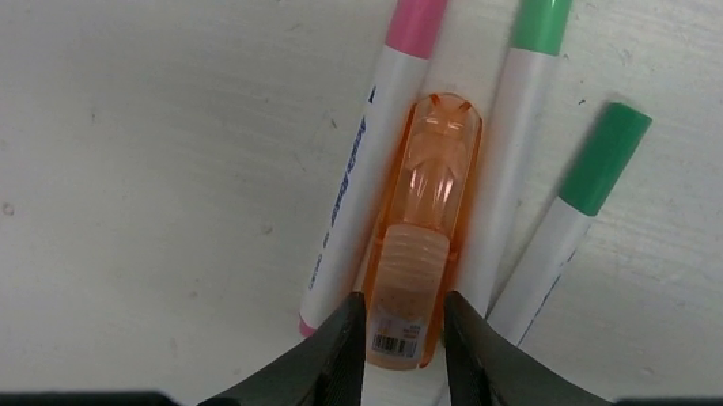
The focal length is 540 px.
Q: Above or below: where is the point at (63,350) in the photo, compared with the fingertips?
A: In the photo, the point at (63,350) is below the fingertips.
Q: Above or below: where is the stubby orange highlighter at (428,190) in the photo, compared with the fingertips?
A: The stubby orange highlighter at (428,190) appears above the fingertips in the photo.
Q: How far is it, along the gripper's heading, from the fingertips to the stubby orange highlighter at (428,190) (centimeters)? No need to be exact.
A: Around 2 centimeters to go.
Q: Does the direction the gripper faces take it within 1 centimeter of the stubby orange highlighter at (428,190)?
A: no
